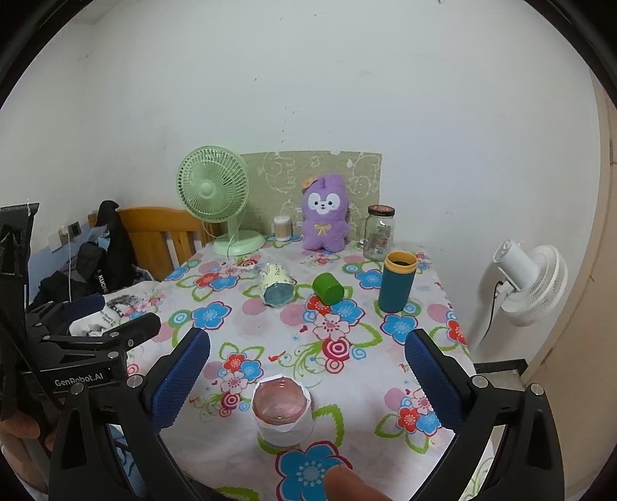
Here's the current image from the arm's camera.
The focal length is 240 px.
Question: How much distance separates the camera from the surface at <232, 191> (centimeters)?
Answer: 57

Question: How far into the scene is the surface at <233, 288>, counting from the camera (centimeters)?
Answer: 53

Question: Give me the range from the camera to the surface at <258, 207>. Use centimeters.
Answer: 78

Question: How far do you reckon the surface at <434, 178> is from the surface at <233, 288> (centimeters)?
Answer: 65

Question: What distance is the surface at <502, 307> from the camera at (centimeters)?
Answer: 57

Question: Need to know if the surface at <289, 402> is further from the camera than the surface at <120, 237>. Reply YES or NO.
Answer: NO.

